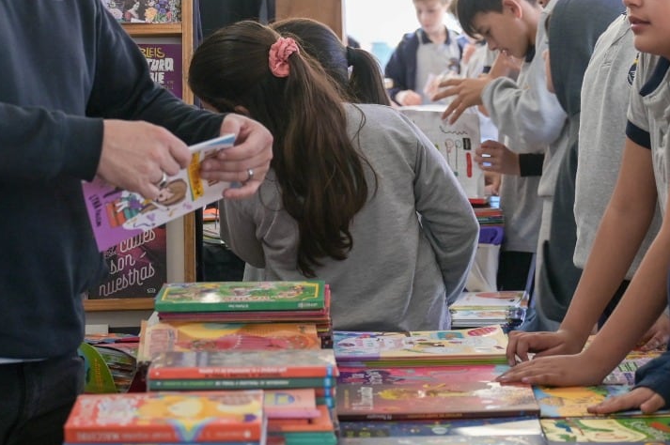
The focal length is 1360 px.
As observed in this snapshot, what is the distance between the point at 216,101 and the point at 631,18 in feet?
2.58

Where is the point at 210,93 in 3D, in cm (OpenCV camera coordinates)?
(-23, -24, 250)

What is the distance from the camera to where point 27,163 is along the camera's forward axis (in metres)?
1.70

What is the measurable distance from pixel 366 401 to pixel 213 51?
2.67 ft

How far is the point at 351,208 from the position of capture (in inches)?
98.5

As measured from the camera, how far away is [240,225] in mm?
2630

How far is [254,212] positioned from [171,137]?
81 centimetres

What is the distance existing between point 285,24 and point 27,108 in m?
1.16

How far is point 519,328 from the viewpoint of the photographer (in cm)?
293

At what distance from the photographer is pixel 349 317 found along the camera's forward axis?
8.44 feet

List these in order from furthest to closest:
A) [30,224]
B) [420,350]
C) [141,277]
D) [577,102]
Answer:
[141,277], [577,102], [420,350], [30,224]

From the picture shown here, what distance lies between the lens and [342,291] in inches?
102

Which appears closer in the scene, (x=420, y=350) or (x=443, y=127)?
(x=420, y=350)

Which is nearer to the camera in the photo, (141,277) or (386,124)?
(386,124)

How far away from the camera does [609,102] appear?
252 cm

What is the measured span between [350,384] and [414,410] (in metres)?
0.18

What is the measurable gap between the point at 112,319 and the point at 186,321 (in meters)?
1.88

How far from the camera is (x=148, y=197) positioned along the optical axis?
1.84 meters

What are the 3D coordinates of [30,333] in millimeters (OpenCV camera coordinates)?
(-406, 148, 1859)

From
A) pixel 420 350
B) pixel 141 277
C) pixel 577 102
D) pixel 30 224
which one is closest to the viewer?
pixel 30 224

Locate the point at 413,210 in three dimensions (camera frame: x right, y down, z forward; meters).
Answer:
(0.15, -0.02, 2.59)

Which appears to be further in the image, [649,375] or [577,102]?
[577,102]

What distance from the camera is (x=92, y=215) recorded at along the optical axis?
199 centimetres
